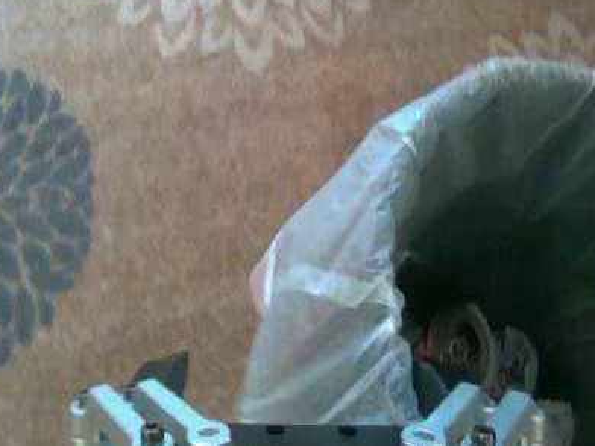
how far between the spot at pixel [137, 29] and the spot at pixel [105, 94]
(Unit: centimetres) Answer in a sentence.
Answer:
Measured in 3D, the distance from the spot at pixel [137, 29] to the spot at pixel [105, 94] is 7 centimetres.
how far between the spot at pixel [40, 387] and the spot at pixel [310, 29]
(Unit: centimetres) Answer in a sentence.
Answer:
Measured in 3D, the distance from the spot at pixel [40, 387] to the spot at pixel [310, 29] is 40 centimetres.
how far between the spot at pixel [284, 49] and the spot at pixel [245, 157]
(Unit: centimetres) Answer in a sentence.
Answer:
Measured in 3D, the distance from the spot at pixel [284, 49] to the spot at pixel [245, 157] is 12 centimetres.
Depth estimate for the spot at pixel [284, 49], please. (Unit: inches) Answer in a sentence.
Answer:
The spot at pixel [284, 49] is at a depth of 22 inches.
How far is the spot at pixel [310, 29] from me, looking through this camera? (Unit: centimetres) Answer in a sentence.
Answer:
Relative to the camera, the spot at pixel [310, 29] sits at a depth of 57 centimetres.
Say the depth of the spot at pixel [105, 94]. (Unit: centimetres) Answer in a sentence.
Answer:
From the lens, the spot at pixel [105, 94] is about 52 centimetres away.
